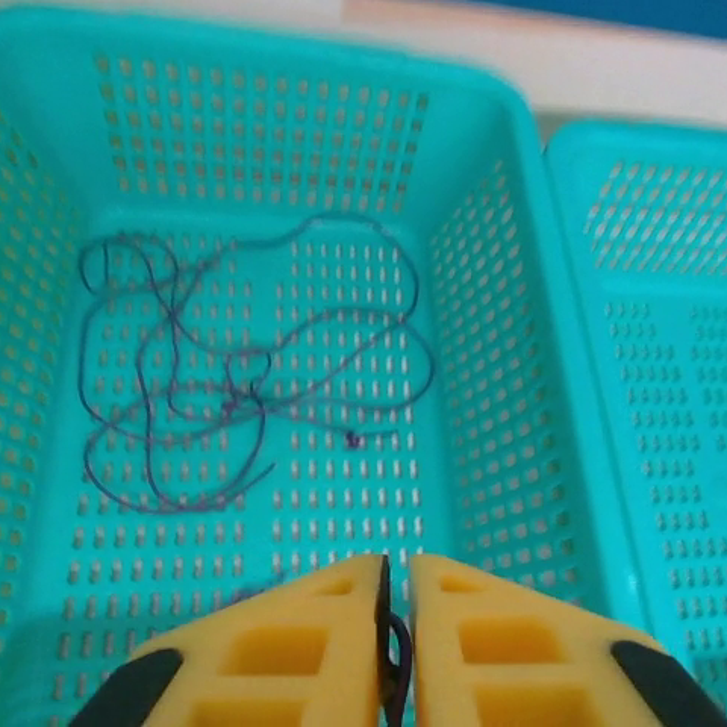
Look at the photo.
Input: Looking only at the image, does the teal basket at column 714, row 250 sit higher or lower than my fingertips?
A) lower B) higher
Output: B)
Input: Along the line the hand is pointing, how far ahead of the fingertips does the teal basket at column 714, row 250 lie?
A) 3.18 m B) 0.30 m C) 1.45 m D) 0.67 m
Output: B)
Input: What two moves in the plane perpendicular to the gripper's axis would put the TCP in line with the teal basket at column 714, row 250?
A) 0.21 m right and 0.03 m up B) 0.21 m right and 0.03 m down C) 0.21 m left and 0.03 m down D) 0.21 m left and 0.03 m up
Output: B)
